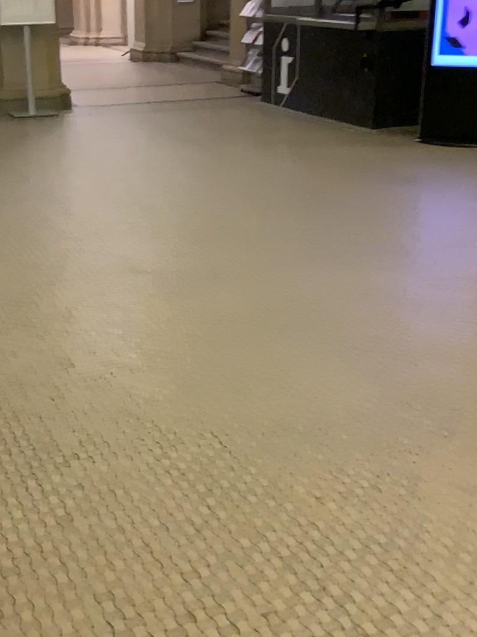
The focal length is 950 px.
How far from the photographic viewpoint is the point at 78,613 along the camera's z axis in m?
2.31

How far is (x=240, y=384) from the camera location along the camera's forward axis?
3633 mm

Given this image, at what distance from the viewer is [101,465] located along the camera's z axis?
300 cm

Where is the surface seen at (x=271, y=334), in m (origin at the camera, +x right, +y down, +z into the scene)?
(0.14, 0.07, 4.13)

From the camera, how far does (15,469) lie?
296cm

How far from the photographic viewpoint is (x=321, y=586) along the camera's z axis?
2442 millimetres

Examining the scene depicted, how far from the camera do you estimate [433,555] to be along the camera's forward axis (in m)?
2.59

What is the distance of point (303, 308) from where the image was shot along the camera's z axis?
4457 mm

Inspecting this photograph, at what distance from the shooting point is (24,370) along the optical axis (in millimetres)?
3700

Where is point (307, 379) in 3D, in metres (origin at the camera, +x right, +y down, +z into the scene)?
(0.26, 0.24, 3.69)

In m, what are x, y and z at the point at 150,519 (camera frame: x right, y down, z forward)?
(-0.25, 0.57, 2.72)

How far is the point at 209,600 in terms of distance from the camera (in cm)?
238
